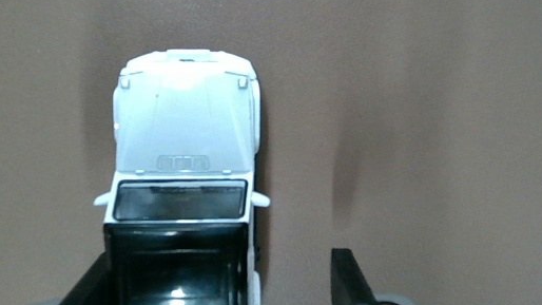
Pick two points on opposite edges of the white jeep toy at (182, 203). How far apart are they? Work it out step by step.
Actual size ≈ 6.4 cm
Opposite edges: (97, 203), (268, 203)
Size in the image = 268 − 97 = 171 px
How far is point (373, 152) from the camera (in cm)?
16.9
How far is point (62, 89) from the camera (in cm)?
16.2
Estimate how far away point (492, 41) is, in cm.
16.4
